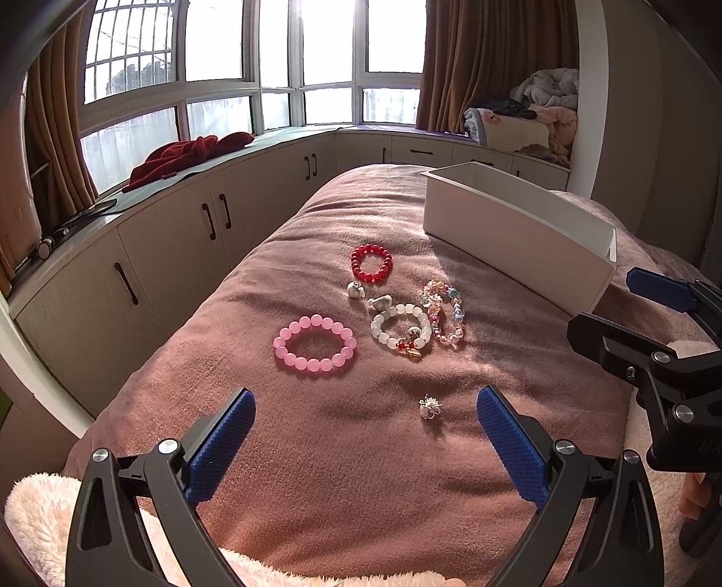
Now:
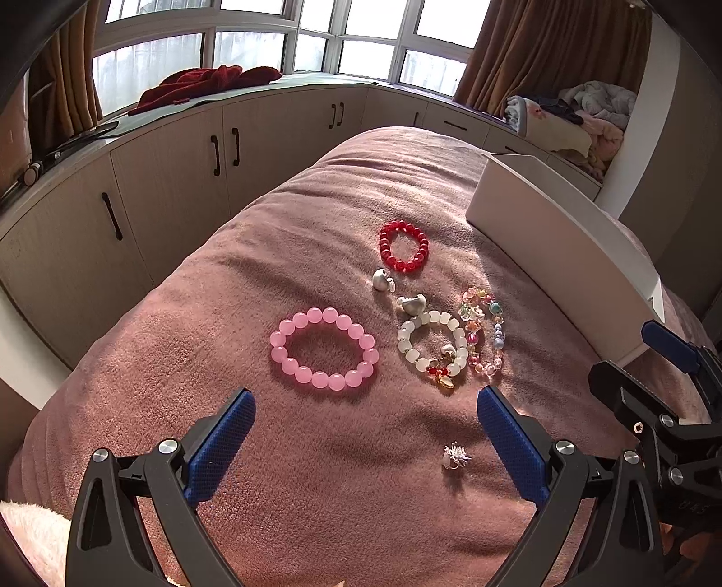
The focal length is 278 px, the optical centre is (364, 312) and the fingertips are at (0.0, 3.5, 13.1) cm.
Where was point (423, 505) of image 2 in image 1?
[408, 448]
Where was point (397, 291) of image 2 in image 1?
[368, 296]
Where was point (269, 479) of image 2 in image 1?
[280, 440]
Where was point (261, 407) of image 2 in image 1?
[271, 390]
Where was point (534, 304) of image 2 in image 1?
[493, 284]
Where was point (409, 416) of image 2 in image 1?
[385, 380]
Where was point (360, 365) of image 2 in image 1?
[343, 349]
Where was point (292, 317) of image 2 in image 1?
[288, 325]
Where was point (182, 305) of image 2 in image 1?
[204, 333]
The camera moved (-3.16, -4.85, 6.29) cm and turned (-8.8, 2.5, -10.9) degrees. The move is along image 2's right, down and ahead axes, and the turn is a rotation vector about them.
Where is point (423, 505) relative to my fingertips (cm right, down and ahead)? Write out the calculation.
Same point in image 1: (408, 448)
Lens distortion: too large to triangulate
Estimated depth ≈ 14.8 cm
Right of the camera ≈ 3.9 cm
Down from the camera ≈ 12.7 cm
From the fingertips = (right, down, depth) − fingertips = (3.9, 12.7, 14.8) − (0.0, 3.5, 13.1) = (3.9, 9.2, 1.7) cm
Would the fingertips close on that exact spot? no
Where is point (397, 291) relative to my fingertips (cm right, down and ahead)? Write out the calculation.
Same point in image 1: (368, 296)
Lens distortion: small
With the camera's turn undone = (368, 296) rotated by (8.8, -2.5, 10.9) degrees = (363, 253)
Disparity in y = 253 − 291 = -38 px
Pixels from centre = 253 − 312 = -59 px
Depth = (focal length × move down − pixels from centre × move ahead) ÷ disparity = (278 × (-4.85) − (-59) × 6.29) ÷ (-38) = (-1348.3 − (-371.11)) ÷ (-38) = -977.19 ÷ (-38) = 25.7 cm
Right of the camera = (x − centre x) × depth ÷ focal length = (397 − 364) × 25.7 ÷ 278 = 3.1 cm
Down from the camera = (y − centre y) × depth ÷ focal length = (291 − 312) × 25.7 ÷ 278 = -1.9 cm
From the fingertips = (right, down, depth) − fingertips = (3.1, -1.9, 25.7) − (0.0, 3.5, 13.1) = (3.1, -5.4, 12.6) cm
Would the fingertips close on that exact spot? no
